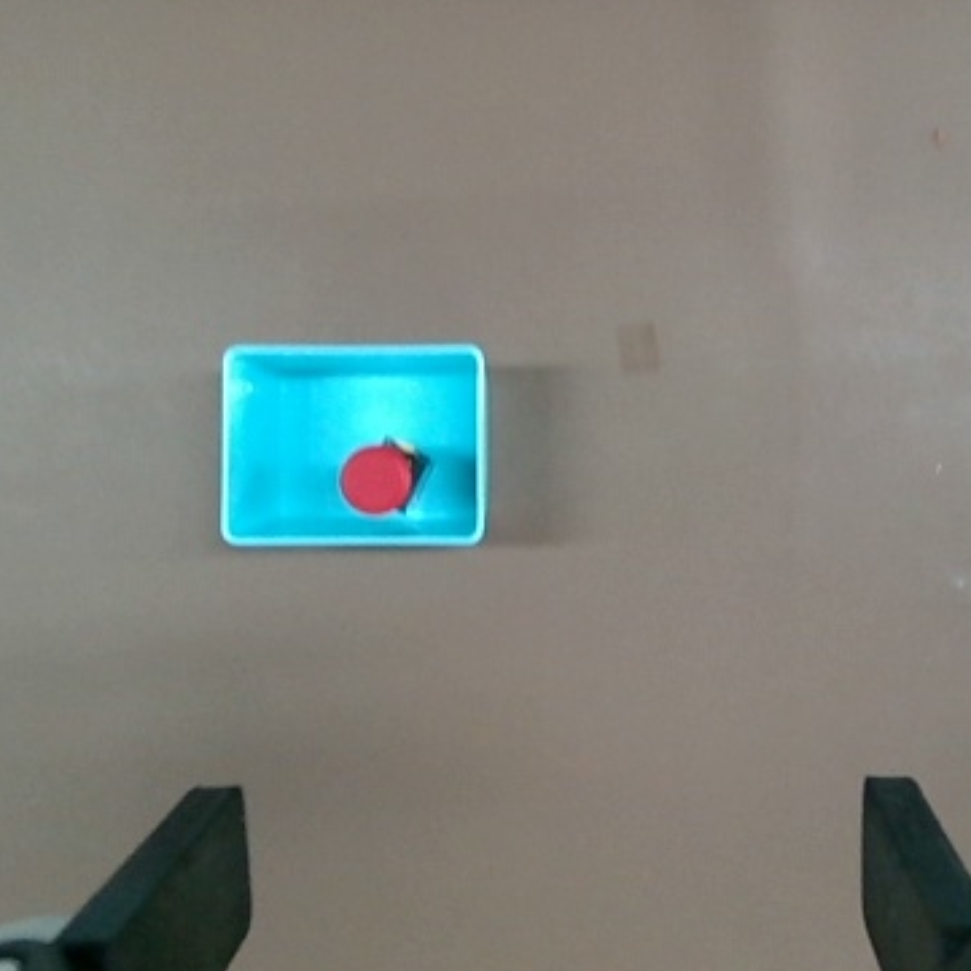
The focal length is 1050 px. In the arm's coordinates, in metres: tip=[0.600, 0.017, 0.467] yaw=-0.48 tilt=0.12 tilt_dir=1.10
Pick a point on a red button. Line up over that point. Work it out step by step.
Red button: at (377, 480)
Spot straight below the gripper: (614, 535)
Gap right in the picture ~ -0.124 m
Gap up in the picture ~ 0.039 m
Picture right, in the arm's axes = (cos(yaw), sin(yaw)) = (cos(-0.48), sin(-0.48)) = (0.887, -0.462)
Picture up, in the arm's axes = (-sin(yaw), cos(yaw)) = (0.462, 0.887)
Move = gap right * picture right + gap up * picture up = -0.124 * (0.887, -0.462) + 0.039 * (0.462, 0.887) = (-0.092, 0.092) m
Target = tip + move = (0.600, 0.017) + (-0.092, 0.092) = (0.508, 0.109) m
Length of the move = sqrt((-0.092)**2 + 0.092**2) = 0.130 m
Lined up already (within 0.02 m)? 0.130 >= 0.02, so no
